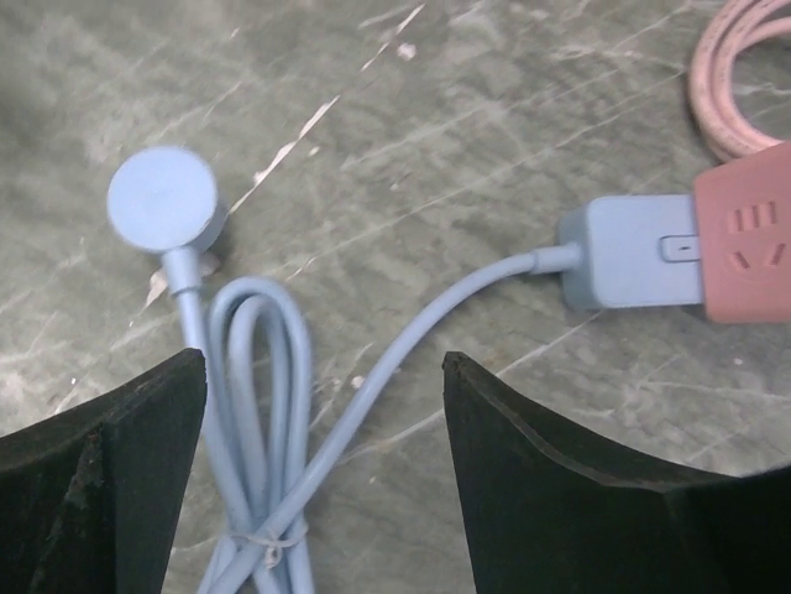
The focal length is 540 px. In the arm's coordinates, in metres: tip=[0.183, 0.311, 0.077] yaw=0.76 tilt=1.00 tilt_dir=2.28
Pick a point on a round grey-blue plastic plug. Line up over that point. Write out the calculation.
Round grey-blue plastic plug: pixel (168, 215)
Going straight down, the gripper lands at: (316, 361)
Offset right in the image ≈ -0.050 m
Offset up in the image ≈ 0.046 m
Image right, in the arm's axes = (cos(yaw), sin(yaw)) = (cos(0.76), sin(0.76)) = (0.725, 0.689)
Image up, in the arm's axes = (-sin(yaw), cos(yaw)) = (-0.689, 0.725)
Move = offset right × image right + offset up × image up = -0.050 × (0.725, 0.689) + 0.046 × (-0.689, 0.725) = (-0.068, -0.001) m
Target = tip + move = (0.183, 0.311) + (-0.068, -0.001) = (0.115, 0.310) m
Distance to move = √((-0.068)² + (-0.001)²) = 0.068 m
Already lined up (within 0.02 m)? 0.068 ≥ 0.02, so no
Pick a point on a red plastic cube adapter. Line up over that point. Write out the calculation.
Red plastic cube adapter: pixel (775, 201)
Going straight down, the gripper lands at: (316, 361)
Offset right in the image ≈ 0.150 m
Offset up in the image ≈ 0.053 m
Image right, in the arm's axes = (cos(yaw), sin(yaw)) = (cos(0.76), sin(0.76)) = (0.725, 0.689)
Image up, in the arm's axes = (-sin(yaw), cos(yaw)) = (-0.689, 0.725)
Move = offset right × image right + offset up × image up = 0.150 × (0.725, 0.689) + 0.053 × (-0.689, 0.725) = (0.072, 0.142) m
Target = tip + move = (0.183, 0.311) + (0.072, 0.142) = (0.255, 0.453) m
Distance to move = √(0.072² + 0.142²) = 0.159 m
Already lined up (within 0.02 m)? 0.159 ≥ 0.02, so no
